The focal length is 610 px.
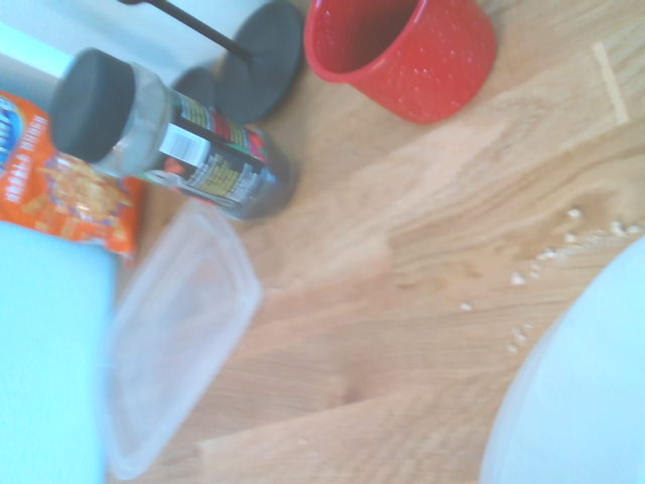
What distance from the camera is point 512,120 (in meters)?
0.340

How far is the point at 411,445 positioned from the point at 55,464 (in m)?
0.342

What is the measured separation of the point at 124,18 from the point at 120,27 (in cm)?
1.2

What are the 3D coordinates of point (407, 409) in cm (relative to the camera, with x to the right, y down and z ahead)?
(4.6, 9.5, 33.8)

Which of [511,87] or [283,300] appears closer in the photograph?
[511,87]

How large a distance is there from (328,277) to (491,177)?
0.417ft

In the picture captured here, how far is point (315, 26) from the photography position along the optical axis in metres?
0.362

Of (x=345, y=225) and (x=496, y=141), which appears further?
(x=345, y=225)

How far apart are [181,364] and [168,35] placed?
11.89 inches

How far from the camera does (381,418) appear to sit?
0.349 metres

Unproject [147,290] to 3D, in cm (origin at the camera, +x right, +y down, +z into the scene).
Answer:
(-16.0, 4.9, 55.5)

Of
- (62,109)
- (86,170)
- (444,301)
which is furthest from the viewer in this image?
(86,170)

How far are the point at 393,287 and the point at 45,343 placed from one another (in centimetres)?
36.4

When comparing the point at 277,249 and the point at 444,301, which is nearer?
the point at 444,301

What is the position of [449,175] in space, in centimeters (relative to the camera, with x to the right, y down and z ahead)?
(7.3, -3.6, 35.9)

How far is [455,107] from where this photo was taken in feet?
1.180

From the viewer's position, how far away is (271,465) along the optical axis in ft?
1.311

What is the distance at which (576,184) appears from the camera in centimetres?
30.5

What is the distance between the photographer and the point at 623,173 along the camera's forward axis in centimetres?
29.1

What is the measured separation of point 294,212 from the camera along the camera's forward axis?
0.447m

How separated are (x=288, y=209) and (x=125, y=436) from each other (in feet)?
0.800

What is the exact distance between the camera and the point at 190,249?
52.1 centimetres

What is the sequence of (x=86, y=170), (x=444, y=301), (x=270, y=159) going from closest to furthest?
(x=444, y=301) → (x=270, y=159) → (x=86, y=170)
